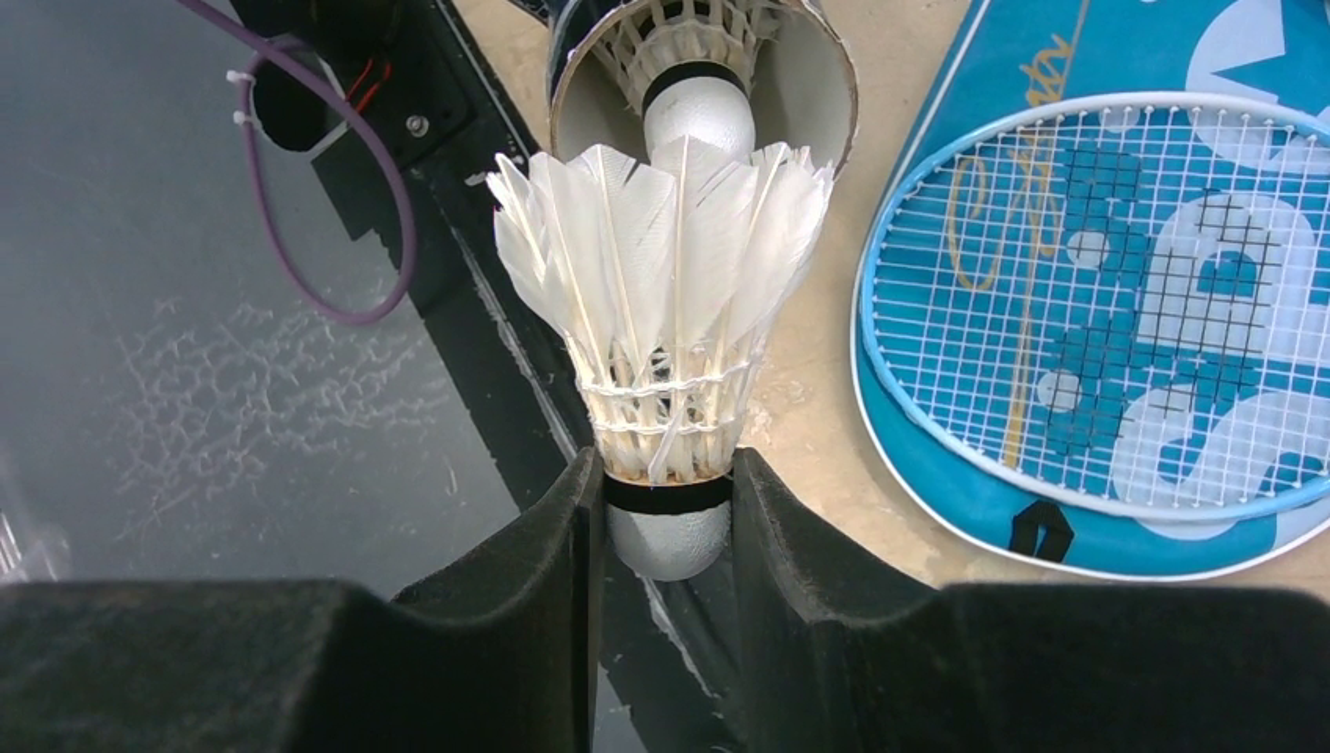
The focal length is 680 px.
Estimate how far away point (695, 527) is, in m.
0.13
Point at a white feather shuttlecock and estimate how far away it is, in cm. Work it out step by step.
Position in the image: (653, 251)
Opposite edges: (657, 147), (691, 483)
Span in the image = sqrt((691 - 657)^2 + (483 - 147)^2) = 338 px
True span: about 6.1 cm
Distance from the camera = focal length * true span / span in the image = 680 * 6.1 / 338 = 12.3 cm
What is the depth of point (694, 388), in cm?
12.2
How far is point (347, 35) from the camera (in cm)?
40.3
